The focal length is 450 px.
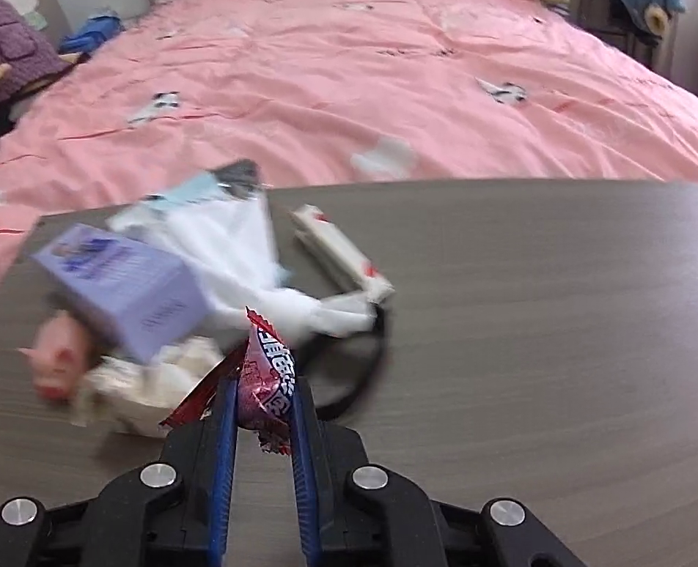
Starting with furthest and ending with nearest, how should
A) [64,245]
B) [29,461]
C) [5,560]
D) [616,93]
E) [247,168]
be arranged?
[616,93] > [247,168] > [64,245] > [29,461] > [5,560]

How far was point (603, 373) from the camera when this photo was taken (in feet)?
0.708

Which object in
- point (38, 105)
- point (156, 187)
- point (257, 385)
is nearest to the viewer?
point (257, 385)

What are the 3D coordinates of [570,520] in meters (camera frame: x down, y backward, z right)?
(0.104, -0.164, 0.105)

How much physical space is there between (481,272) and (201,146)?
420mm

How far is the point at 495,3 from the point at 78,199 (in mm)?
1437

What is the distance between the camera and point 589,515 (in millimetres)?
165

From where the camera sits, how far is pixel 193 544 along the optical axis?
5.9 centimetres

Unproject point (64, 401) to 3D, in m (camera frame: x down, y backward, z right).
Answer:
(0.068, -0.207, -0.155)

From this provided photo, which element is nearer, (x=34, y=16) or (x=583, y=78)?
(x=583, y=78)

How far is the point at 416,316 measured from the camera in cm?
24.8

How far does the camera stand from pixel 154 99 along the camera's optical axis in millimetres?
669

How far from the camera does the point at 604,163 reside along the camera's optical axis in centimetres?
48.2

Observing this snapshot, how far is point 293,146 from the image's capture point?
52.8 cm

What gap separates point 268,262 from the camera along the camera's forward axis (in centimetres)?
24.4

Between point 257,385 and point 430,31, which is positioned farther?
point 430,31

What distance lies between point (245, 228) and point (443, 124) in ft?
1.213

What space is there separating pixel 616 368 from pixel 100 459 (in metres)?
0.277

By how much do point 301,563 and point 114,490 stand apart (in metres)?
0.125

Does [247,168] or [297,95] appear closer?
[247,168]

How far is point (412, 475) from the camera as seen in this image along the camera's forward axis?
18.6 cm

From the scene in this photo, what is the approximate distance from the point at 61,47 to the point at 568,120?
6.071 feet

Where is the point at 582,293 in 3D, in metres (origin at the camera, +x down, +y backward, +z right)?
(0.006, -0.255, 0.148)
